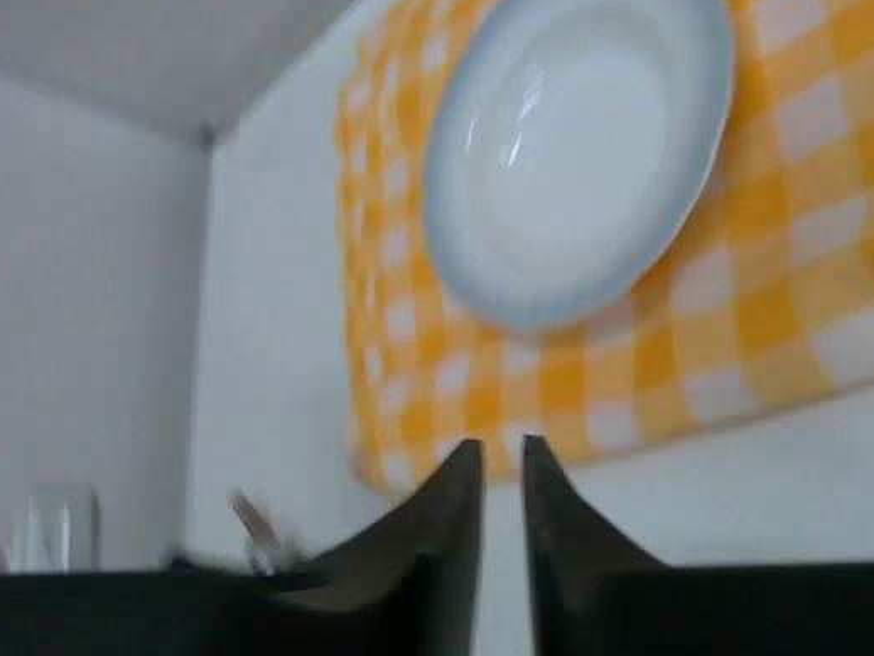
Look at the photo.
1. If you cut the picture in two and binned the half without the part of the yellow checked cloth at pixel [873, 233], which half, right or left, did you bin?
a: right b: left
b: left
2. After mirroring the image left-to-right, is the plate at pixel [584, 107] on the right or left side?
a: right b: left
b: left
